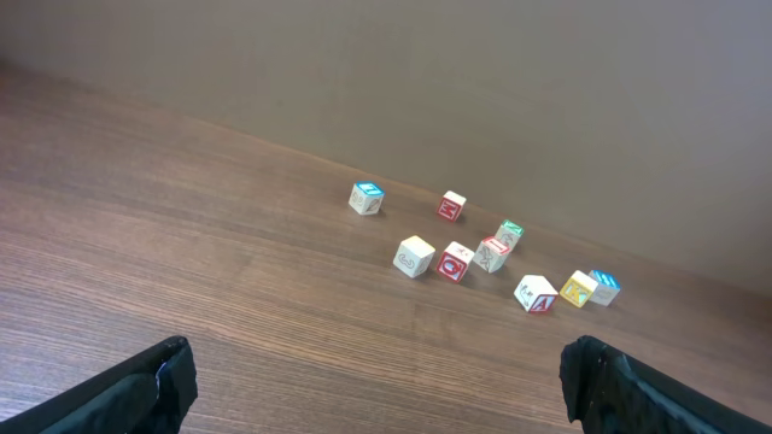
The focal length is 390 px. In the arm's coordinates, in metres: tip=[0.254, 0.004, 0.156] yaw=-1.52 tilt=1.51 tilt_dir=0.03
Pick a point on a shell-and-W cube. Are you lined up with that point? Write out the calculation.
Shell-and-W cube: pixel (366, 199)
Where the gripper would land if lowered vertically: below the picture
Error right in the picture ≈ 0.022 m
Error up in the picture ≈ 0.374 m
Picture right, in the arm's axes = (cos(yaw), sin(yaw)) = (cos(-1.52), sin(-1.52)) = (0.051, -0.999)
Picture up, in the arm's axes = (-sin(yaw), cos(yaw)) = (0.999, 0.051)
Move = error right * picture right + error up * picture up = 0.022 * (0.051, -0.999) + 0.374 * (0.999, 0.051) = (0.375, -0.003) m
Goal = tip + move = (0.254, 0.004) + (0.375, -0.003) = (0.629, 0.001) m
Length of the move = sqrt(0.375^2 + (-0.003)^2) = 0.375 m
Lined up (within 0.02 m)? 0.375 >= 0.02, so no
